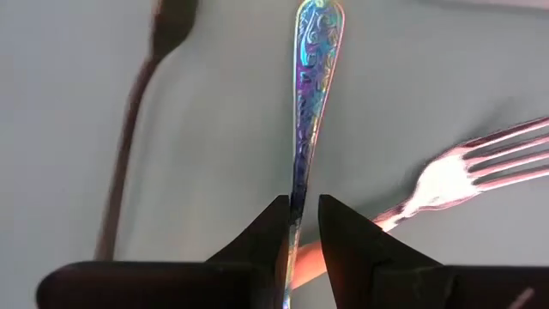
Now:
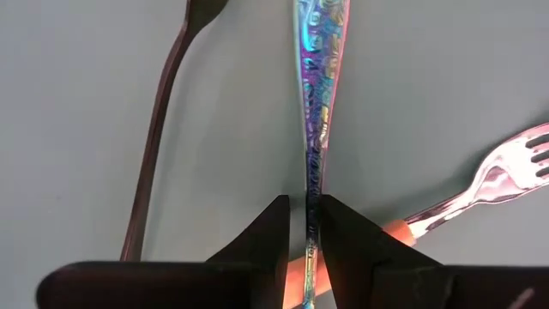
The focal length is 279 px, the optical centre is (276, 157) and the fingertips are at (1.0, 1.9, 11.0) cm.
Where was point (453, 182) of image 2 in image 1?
[398, 190]
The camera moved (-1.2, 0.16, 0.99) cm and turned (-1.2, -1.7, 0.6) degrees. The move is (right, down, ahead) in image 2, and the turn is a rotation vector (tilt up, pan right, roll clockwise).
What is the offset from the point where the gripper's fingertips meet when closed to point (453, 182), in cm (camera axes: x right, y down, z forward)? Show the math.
Same point in image 1: (398, 190)
Lens distortion: small
Without the rotation = (398, 190) rotated by (1.2, 1.7, -0.6) degrees = (408, 183)
Shift in x = 408 - 453 = -45 px
Pixels from centre = 408 - 276 = 132 px
Depth = (focal length * move right - pixels from centre * move ahead) / shift = (279 * (-1.2) - 132 * 0.99) / (-45) = (-334.8 - 130.68) / (-45) = -465.48 / (-45) = 10.3 cm
Right of the camera = (x - centre x) * depth / focal length = (453 - 276) * 10.3 / 279 = 6.5 cm
Down from the camera = (y - centre y) * depth / focal length = (182 - 157) * 10.3 / 279 = 0.9 cm
Offset = (right, down, depth) - fingertips = (6.5, 0.9, 10.3) - (1.0, 1.9, 11.0) = (5.5, -1.0, -0.7) cm
Is that point where the fingertips would close? no
